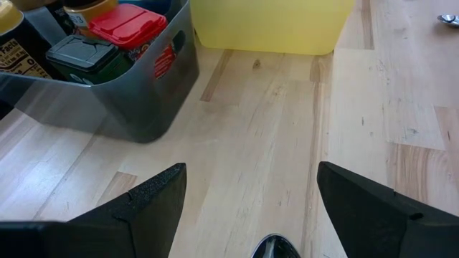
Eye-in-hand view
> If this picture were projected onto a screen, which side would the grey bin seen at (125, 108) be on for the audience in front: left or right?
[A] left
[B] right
[A] left
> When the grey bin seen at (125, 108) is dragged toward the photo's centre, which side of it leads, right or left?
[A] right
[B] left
[A] right
